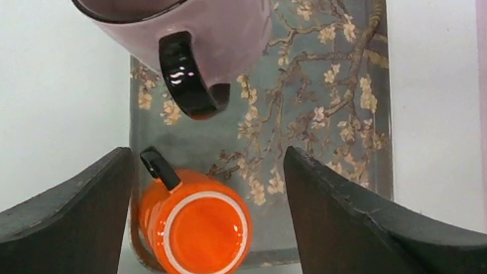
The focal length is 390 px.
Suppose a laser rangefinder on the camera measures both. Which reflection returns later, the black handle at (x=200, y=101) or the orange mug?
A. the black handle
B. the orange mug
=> B
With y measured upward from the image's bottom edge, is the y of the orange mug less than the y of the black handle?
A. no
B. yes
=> B
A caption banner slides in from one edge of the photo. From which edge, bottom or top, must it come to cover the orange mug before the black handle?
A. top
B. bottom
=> B
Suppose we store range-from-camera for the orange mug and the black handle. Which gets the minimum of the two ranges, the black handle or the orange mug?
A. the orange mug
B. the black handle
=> B
